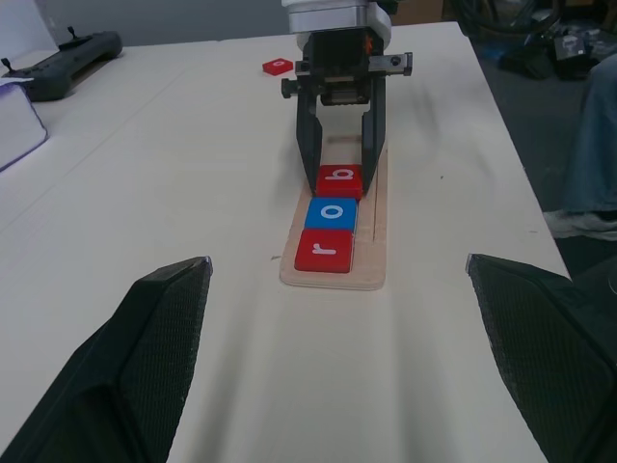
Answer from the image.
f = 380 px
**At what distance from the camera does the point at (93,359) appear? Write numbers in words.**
six centimetres

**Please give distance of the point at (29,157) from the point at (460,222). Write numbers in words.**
thirty-nine centimetres

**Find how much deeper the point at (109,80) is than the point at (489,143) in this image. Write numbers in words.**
twenty-two centimetres

